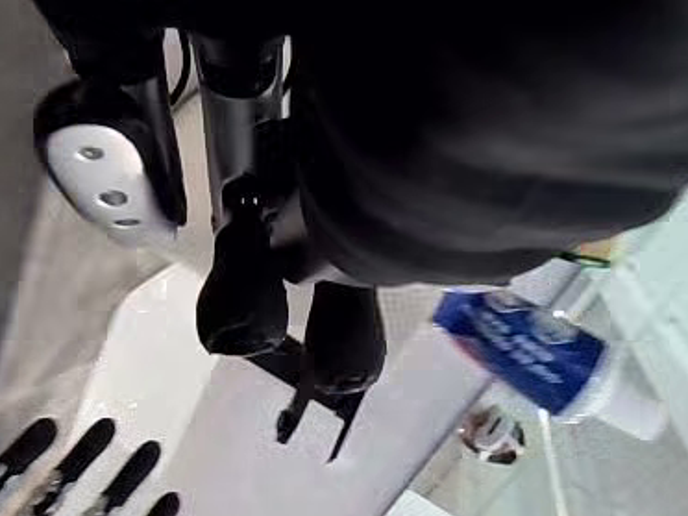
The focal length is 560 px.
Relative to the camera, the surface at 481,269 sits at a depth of 7.6 cm.
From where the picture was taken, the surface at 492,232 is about 6.7 cm away.
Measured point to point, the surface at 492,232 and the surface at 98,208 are 7.3 cm apart.
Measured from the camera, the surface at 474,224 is 6.6 cm away.
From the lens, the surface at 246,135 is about 10.0 cm away.
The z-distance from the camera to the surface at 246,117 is 9.7 cm.
